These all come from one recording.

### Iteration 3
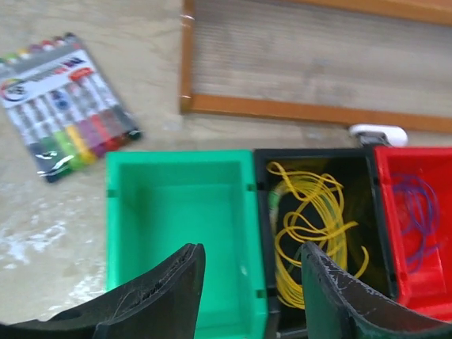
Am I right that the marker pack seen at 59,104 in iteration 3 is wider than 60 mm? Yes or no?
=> yes

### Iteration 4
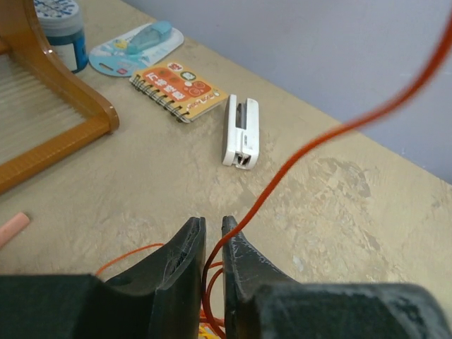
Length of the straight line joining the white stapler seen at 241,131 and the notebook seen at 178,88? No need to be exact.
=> Around 111 mm, point to point.

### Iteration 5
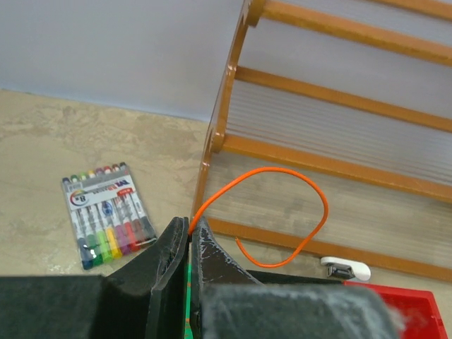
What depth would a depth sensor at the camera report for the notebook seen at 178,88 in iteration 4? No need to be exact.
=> Maybe 392 mm.
